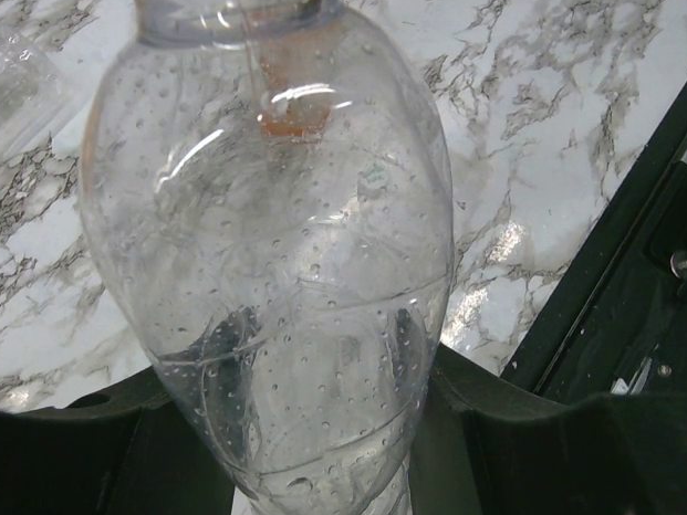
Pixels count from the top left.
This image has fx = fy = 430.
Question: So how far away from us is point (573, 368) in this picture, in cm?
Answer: 36.4cm from the camera.

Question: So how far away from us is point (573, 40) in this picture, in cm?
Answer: 44.1cm from the camera.

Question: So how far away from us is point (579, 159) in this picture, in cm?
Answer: 40.9cm from the camera.

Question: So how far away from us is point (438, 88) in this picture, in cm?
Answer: 41.1cm from the camera.

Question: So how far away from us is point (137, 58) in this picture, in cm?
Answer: 38.2cm from the camera.

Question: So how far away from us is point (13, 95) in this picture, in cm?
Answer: 36.6cm from the camera.

